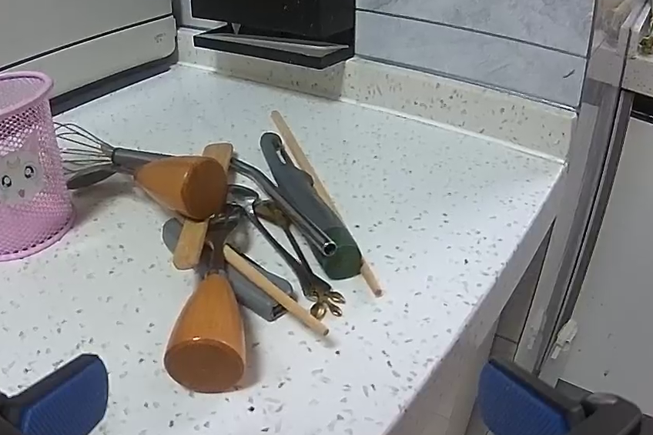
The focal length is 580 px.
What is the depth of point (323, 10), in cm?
46.1
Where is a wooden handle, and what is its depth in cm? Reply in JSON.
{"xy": [203, 356], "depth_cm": 23.3}
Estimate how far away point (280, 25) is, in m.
0.491
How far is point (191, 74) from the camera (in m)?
0.619
